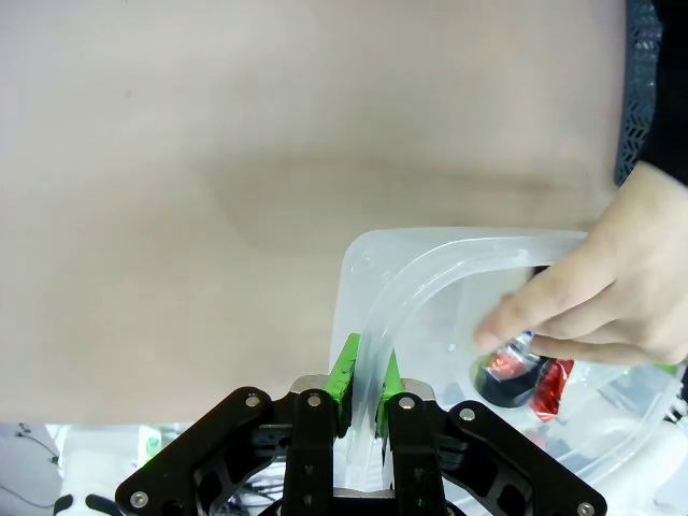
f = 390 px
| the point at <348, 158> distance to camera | 0.329 m |
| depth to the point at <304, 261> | 0.354 m |
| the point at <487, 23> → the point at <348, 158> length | 0.199 m |
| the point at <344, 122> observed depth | 0.314 m |
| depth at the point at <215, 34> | 0.254 m |
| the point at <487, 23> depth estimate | 0.312 m |
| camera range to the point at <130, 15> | 0.225 m |
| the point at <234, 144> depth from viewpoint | 0.295 m |
